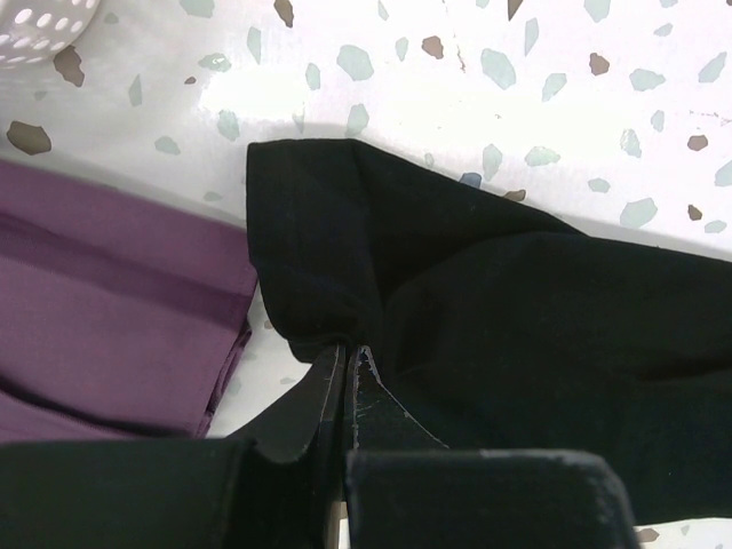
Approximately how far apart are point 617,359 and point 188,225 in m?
0.228

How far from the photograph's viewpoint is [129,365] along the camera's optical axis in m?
0.194

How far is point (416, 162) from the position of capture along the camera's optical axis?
21.5 centimetres

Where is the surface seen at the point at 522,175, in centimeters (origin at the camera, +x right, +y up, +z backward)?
(7.3, 5.1, -21.9)

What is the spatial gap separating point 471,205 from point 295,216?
84 millimetres

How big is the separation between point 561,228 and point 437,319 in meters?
0.077

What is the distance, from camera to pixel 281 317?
0.590ft

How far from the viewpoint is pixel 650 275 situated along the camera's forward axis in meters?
0.226

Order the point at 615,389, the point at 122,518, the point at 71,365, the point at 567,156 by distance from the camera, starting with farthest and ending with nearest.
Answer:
the point at 615,389 → the point at 567,156 → the point at 71,365 → the point at 122,518

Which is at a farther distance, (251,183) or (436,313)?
(436,313)

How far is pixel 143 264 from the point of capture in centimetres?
19.5

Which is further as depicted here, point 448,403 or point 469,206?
point 448,403

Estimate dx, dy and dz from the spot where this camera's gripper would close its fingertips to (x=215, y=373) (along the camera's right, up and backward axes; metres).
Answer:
(-0.064, -0.019, -0.056)

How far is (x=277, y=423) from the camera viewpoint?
81 millimetres

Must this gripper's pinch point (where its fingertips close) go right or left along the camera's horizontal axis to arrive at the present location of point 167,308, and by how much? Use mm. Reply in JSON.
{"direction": "left", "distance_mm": 79}

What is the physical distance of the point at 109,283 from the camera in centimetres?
18.4

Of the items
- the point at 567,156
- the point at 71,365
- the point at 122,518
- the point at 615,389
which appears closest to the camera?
the point at 122,518

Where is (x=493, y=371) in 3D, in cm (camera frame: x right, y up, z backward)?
(6.3, -4.9, -23.4)

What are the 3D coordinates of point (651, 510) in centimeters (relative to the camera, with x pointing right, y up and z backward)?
(16.7, -13.9, -26.4)

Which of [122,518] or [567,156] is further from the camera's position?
[567,156]

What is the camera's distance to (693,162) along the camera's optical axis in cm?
22.2

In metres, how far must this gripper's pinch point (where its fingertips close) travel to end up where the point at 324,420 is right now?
0.065

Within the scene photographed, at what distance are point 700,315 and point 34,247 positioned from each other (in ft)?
1.051

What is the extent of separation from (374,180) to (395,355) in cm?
8.5

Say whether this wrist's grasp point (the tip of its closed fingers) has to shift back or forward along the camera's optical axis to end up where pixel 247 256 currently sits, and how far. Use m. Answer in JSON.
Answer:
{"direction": "forward", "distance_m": 0.059}

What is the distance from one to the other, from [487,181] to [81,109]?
0.631 ft

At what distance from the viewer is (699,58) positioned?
20.8 cm
